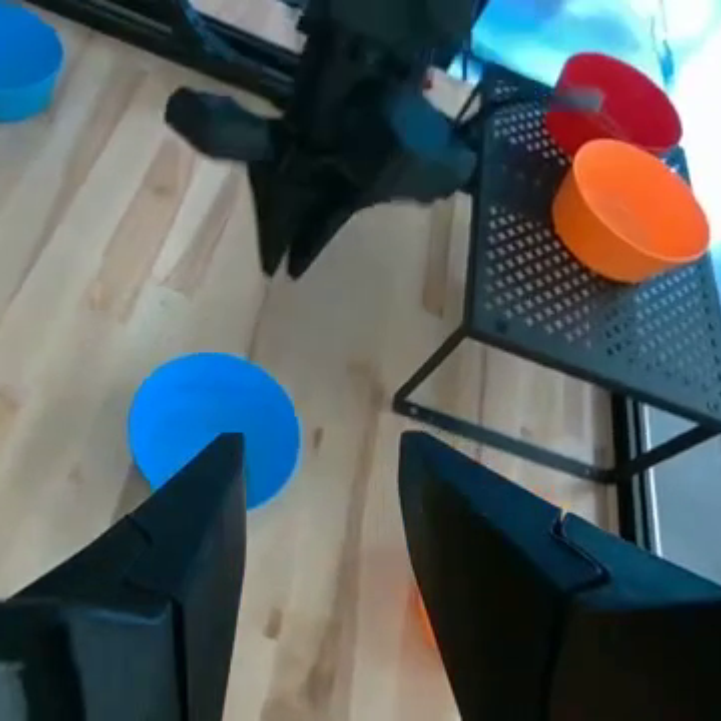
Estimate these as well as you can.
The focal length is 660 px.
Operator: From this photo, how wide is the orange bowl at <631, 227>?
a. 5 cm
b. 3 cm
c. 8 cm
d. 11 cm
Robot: d.
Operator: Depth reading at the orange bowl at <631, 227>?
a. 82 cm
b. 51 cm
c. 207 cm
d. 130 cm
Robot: b.
